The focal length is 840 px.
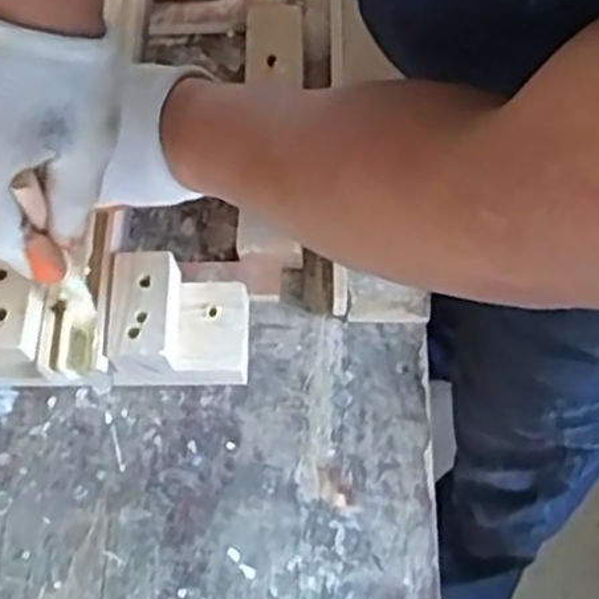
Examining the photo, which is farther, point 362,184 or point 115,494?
point 115,494

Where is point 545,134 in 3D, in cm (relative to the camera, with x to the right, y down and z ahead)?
(6.7, -4.5, 22.7)

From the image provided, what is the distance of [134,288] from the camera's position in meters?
0.502

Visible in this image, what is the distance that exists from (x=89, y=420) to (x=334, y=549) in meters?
0.178

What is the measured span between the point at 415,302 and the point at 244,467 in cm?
15.1

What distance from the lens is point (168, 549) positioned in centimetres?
51.4

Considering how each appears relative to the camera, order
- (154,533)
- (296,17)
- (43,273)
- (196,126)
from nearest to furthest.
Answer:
(43,273)
(196,126)
(154,533)
(296,17)

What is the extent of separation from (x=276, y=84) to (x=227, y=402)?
0.238m

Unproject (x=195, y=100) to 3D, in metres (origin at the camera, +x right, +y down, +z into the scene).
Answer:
(-0.057, -0.109, 0.452)

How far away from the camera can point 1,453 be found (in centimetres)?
53.9

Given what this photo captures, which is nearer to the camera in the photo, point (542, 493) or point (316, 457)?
point (316, 457)

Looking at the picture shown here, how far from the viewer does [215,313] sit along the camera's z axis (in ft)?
1.747

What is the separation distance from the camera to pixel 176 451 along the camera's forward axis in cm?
53.7

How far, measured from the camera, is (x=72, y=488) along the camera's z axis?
530 millimetres

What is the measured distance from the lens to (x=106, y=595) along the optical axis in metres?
0.504

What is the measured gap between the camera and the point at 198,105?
0.449 m

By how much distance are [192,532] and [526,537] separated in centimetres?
50.3

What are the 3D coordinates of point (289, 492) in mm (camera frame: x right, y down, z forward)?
(-6, 120, 526)

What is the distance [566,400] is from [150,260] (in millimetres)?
322

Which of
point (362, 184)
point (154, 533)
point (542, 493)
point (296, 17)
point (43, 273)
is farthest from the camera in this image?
point (542, 493)

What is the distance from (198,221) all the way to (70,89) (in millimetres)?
255

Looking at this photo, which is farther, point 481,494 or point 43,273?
point 481,494

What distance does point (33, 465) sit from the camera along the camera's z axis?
537 mm
